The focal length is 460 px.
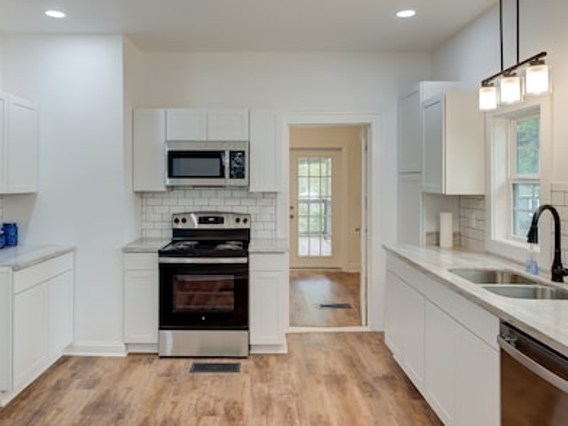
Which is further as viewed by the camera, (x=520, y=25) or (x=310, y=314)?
(x=310, y=314)

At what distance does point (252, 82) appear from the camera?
14.1 ft

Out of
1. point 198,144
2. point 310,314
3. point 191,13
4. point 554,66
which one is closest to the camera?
point 554,66

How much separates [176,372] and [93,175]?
1716 mm

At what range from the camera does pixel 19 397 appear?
121 inches

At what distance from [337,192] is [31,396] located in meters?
5.20

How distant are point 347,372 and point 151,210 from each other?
2.23 m

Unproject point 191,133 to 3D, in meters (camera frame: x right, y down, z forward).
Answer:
(-0.83, -0.71, 3.98)

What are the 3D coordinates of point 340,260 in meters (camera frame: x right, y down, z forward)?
(0.89, 0.74, 7.46)

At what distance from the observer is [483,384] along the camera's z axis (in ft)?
7.37

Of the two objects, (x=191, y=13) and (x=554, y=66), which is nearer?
(x=554, y=66)

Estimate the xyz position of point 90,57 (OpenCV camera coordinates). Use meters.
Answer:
(-1.62, -1.30, 3.64)

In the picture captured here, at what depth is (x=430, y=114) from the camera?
363 cm

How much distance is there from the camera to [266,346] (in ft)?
13.0

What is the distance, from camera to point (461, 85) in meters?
3.71

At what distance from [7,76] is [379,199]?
3.47 meters

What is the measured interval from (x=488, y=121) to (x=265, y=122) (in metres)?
1.78

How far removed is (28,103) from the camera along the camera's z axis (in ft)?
11.4

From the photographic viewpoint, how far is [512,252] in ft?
10.3

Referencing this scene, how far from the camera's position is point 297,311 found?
5213 mm

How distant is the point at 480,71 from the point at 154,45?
2.72 m

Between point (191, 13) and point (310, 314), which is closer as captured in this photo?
point (191, 13)

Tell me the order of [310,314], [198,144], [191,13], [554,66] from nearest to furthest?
[554,66] < [191,13] < [198,144] < [310,314]
